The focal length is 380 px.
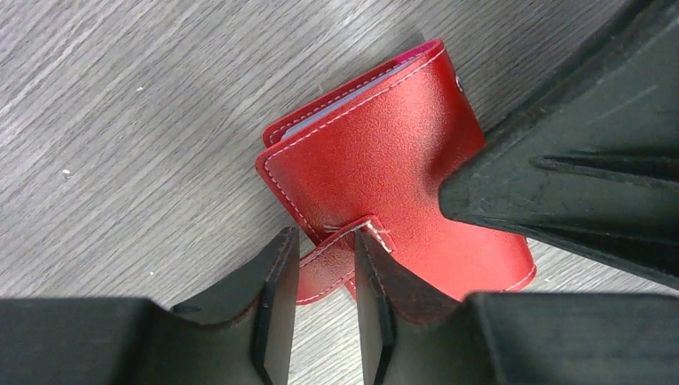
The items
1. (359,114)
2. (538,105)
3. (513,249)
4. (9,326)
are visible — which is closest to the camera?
(9,326)

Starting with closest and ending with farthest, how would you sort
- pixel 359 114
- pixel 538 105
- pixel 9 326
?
pixel 9 326
pixel 538 105
pixel 359 114

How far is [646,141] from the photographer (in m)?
0.089

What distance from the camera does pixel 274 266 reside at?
10.2 centimetres

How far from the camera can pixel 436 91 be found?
5.22 inches

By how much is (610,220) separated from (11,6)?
19.4 cm

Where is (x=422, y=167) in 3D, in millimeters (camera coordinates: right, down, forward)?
(30, -9, 141)

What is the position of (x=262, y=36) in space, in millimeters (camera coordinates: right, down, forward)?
(-28, -56, 137)

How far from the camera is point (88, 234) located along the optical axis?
0.508ft

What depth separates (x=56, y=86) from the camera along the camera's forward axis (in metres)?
0.133

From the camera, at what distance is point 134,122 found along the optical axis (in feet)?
0.464

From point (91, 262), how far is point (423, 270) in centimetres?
13.9

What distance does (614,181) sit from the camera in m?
0.096

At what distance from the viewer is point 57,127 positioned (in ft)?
0.454

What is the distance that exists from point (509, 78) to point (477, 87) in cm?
1.4

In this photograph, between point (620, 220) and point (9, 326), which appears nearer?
point (9, 326)

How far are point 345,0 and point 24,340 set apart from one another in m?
0.136

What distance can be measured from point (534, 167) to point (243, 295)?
83 mm

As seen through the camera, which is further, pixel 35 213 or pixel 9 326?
pixel 35 213

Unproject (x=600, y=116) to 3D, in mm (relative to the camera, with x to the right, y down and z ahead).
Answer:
(62, -18, 91)

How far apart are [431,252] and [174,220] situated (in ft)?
0.349

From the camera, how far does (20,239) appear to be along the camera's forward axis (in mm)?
152
